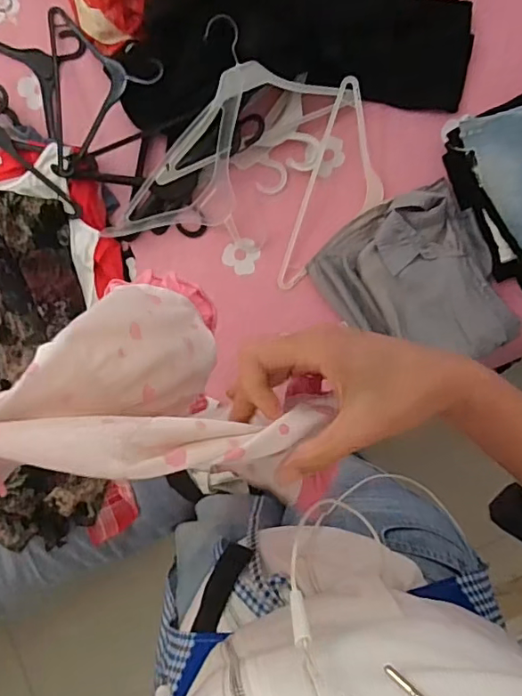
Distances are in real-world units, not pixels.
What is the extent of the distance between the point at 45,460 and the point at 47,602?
1.427 m

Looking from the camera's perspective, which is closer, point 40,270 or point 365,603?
point 365,603

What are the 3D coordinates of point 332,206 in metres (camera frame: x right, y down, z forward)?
(0.133, -0.259, 0.954)

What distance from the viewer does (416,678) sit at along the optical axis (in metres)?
0.208

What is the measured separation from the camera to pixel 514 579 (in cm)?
123.0

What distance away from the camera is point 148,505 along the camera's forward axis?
0.963 metres

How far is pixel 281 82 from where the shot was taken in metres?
0.902

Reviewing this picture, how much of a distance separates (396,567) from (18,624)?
4.456ft

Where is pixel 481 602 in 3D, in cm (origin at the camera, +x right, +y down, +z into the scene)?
(19.0, 22.0, 43.9)

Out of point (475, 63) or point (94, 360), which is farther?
point (475, 63)

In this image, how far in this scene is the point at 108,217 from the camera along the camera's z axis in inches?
39.52

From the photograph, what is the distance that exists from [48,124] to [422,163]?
2.345ft

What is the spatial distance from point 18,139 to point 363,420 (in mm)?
952

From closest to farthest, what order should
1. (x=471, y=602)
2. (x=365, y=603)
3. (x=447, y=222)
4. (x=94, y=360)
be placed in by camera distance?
(x=94, y=360) → (x=365, y=603) → (x=471, y=602) → (x=447, y=222)

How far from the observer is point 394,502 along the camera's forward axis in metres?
0.561

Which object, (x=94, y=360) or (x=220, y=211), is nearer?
(x=94, y=360)

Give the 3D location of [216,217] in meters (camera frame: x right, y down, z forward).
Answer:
(-0.082, -0.243, 0.975)

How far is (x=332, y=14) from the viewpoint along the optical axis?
865mm

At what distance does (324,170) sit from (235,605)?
78.0 cm

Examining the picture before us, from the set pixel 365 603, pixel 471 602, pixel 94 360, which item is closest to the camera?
pixel 94 360

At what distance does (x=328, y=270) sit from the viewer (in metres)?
0.940

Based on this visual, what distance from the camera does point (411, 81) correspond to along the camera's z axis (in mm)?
957

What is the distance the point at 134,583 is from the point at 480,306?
1.159 m
